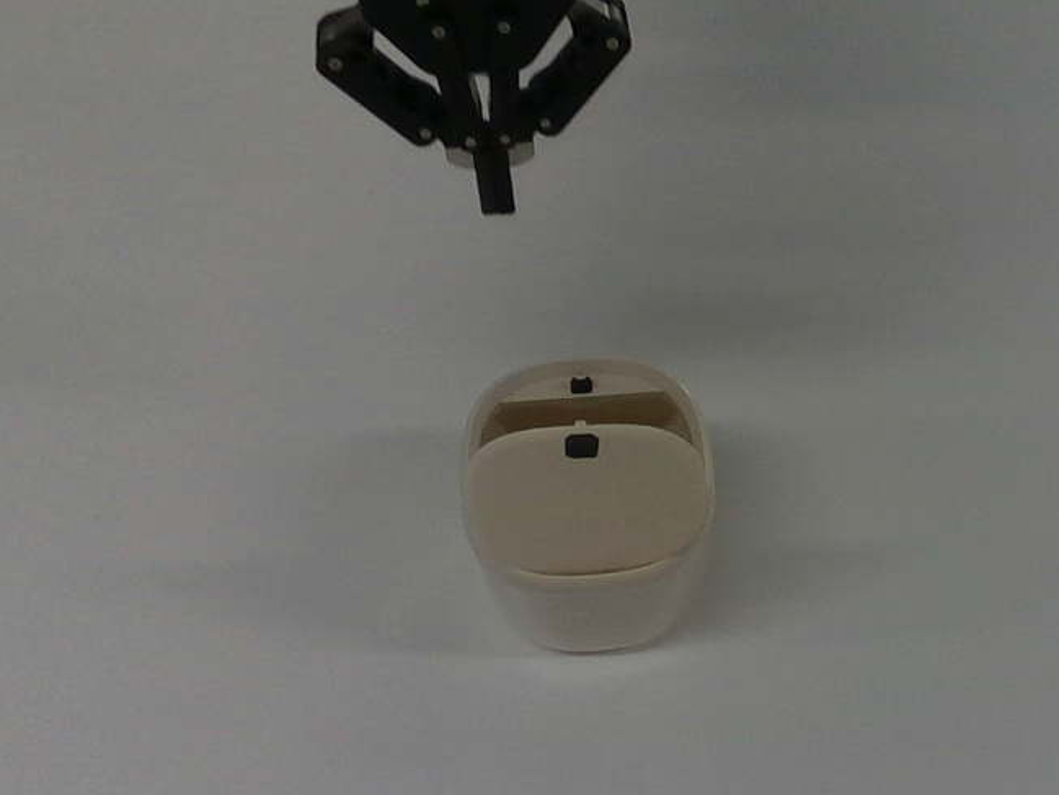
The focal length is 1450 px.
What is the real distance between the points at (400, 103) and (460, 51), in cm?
3.5
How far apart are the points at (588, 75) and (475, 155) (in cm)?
6.3
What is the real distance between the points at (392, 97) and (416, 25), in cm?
3.6
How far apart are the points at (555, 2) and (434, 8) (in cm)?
4.7
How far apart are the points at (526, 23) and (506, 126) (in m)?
0.05
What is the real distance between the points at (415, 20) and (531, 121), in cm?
6.9
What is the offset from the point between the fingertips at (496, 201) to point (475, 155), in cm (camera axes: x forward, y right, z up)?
-3.4, -0.4, 1.4
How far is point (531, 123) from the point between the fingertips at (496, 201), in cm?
5.2
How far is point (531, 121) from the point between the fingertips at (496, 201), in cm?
5.2
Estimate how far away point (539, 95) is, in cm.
61.5
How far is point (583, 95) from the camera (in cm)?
60.0
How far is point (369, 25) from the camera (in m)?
0.56
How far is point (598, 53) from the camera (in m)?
0.58
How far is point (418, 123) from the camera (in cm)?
60.1
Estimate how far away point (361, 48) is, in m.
0.58
